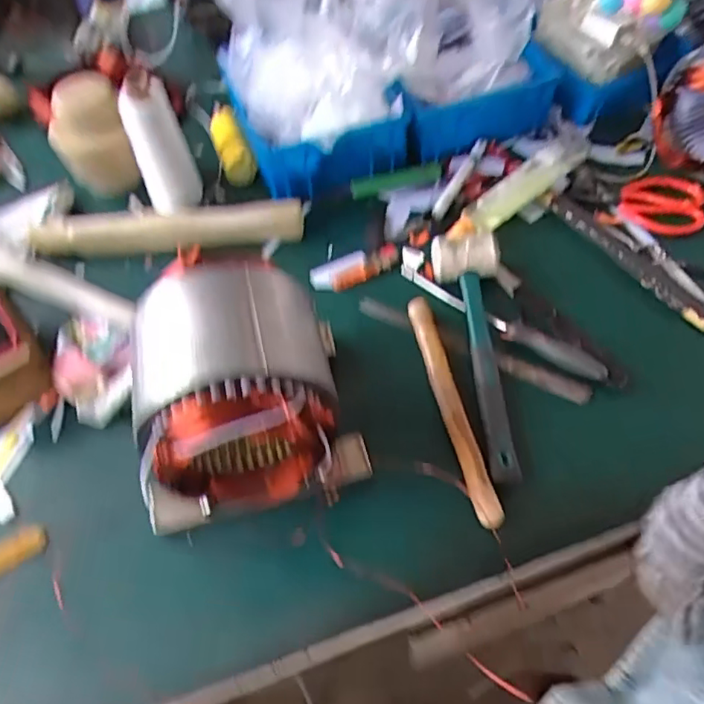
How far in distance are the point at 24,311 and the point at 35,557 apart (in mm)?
300

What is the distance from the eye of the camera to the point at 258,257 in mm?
730

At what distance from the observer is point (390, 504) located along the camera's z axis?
523 millimetres

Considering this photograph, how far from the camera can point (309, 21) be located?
70.5cm

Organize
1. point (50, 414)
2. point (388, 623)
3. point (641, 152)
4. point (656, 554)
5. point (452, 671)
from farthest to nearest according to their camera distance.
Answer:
point (452, 671) → point (641, 152) → point (50, 414) → point (388, 623) → point (656, 554)

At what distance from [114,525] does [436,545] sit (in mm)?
289

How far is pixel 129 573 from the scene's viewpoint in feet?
1.727

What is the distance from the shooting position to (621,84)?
783 mm

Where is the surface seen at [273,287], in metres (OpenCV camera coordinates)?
(-0.061, -0.050, 0.466)

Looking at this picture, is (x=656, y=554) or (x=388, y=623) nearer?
(x=656, y=554)

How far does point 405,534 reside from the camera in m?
0.522

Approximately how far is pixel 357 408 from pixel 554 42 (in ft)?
1.827

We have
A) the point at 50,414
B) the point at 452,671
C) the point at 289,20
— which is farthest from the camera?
the point at 452,671

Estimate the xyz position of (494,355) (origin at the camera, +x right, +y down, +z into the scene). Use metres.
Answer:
(0.144, 0.003, 0.601)

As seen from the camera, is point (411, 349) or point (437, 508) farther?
point (411, 349)

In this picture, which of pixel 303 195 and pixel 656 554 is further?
pixel 303 195

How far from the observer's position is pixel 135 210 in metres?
0.790

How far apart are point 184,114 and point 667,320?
2.296ft

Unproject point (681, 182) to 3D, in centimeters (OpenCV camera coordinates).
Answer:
(39.8, -20.5, 71.8)

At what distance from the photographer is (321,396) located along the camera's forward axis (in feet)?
1.482

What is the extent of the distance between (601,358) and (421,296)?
0.195 meters

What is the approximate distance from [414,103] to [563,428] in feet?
1.324

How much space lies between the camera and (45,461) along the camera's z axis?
1.922 feet
